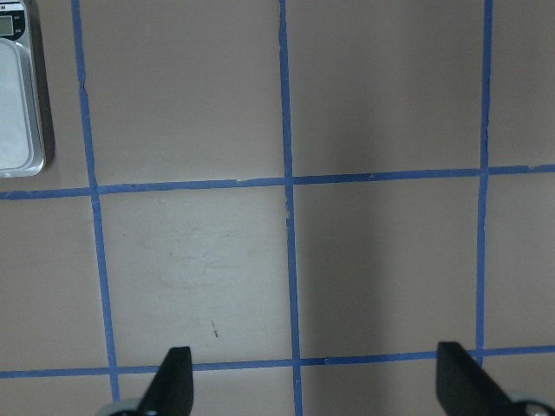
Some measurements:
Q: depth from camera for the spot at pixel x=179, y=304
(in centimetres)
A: 51.7
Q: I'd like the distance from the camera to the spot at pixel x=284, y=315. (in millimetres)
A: 520
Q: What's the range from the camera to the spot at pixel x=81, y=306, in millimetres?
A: 517
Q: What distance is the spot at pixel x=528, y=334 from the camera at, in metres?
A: 0.525
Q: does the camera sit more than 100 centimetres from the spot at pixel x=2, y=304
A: No
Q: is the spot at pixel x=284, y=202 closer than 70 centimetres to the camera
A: Yes
